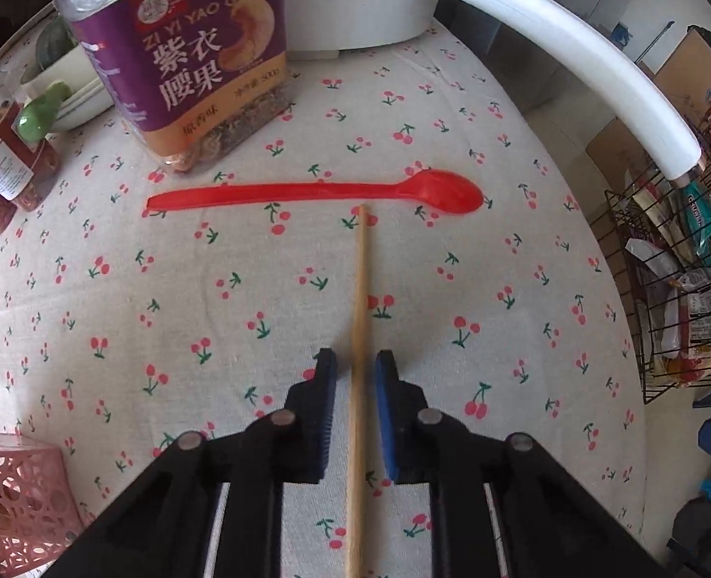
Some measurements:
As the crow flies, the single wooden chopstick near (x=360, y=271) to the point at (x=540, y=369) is 0.106m.
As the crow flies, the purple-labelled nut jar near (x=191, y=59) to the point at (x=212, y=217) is 0.080m.
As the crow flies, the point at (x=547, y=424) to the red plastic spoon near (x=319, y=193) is 0.170m.
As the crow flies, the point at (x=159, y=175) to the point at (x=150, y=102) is 0.065m.
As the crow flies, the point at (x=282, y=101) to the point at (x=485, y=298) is 0.160m.
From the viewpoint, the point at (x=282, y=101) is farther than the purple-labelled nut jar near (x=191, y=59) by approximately 0.068m.
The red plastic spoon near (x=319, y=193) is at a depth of 0.146m.
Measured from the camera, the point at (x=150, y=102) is 0.086m away.
